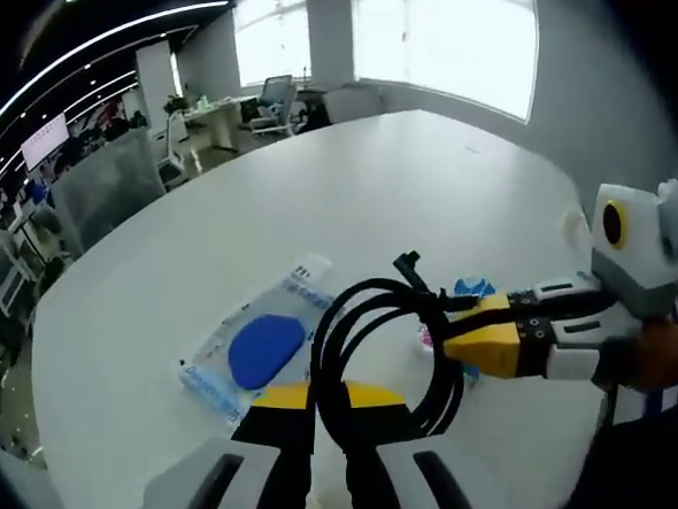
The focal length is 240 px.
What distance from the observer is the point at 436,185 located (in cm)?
54.3

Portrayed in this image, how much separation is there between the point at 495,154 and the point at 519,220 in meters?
0.47

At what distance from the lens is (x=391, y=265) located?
37.9cm

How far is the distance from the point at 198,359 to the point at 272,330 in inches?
5.07

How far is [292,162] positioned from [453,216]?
0.47m

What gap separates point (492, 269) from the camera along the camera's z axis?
359 millimetres

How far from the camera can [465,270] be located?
36.2 centimetres

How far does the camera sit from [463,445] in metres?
0.19

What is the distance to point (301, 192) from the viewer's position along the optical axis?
1.797 ft

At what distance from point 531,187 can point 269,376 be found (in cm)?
84.6

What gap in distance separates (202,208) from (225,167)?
0.24 metres

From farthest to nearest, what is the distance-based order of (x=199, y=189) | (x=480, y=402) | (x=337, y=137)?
(x=337, y=137)
(x=199, y=189)
(x=480, y=402)

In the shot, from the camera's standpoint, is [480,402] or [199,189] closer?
[480,402]

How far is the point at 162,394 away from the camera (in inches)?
9.57

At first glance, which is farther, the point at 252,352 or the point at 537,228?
the point at 537,228

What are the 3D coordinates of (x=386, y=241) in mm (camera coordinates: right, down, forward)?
(82, -22, 418)

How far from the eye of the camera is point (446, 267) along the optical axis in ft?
1.21

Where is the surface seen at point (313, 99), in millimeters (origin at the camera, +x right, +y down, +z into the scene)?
(-258, -1539, 2054)

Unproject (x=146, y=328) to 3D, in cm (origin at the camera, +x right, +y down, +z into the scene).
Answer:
(-34.8, 12.7, 32.2)

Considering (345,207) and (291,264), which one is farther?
(345,207)

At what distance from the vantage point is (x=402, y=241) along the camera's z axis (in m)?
0.41

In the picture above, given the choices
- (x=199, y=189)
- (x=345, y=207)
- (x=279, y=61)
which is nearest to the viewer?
(x=345, y=207)

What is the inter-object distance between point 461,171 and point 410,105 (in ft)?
5.51
